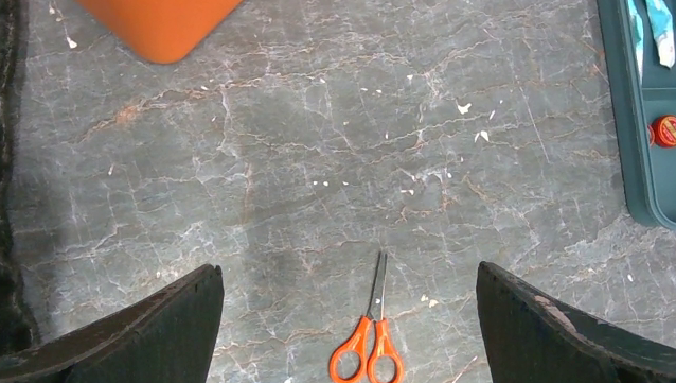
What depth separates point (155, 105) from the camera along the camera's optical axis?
30.4cm

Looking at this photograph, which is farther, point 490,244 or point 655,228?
point 655,228

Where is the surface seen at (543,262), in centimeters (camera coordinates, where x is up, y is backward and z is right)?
(-5.3, -33.1, 15.2)

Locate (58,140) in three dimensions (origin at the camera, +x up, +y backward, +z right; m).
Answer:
(0.031, -0.291, -0.173)

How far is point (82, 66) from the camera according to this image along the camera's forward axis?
300 mm

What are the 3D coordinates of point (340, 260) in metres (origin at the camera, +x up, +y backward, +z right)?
(-0.047, -0.307, 0.002)

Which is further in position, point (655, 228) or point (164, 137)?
point (655, 228)

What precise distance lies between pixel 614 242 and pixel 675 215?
6.1cm

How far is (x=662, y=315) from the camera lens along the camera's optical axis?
34.0cm

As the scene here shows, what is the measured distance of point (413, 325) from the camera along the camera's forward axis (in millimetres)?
308

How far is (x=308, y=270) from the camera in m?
0.303

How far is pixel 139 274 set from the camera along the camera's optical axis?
0.937 ft

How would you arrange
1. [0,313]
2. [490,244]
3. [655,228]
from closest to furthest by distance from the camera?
[0,313] < [490,244] < [655,228]

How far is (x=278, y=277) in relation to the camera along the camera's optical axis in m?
0.299

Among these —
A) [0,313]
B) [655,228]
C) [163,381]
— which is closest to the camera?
[163,381]

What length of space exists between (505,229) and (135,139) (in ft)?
0.858

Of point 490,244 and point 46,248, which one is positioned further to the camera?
point 490,244

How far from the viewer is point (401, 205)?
12.59 inches

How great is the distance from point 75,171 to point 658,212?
0.397 metres

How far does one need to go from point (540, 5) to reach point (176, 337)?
0.371m

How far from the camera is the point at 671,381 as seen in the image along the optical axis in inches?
2.21

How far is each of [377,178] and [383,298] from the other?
3.24 inches

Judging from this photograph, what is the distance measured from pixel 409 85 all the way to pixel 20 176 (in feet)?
0.850
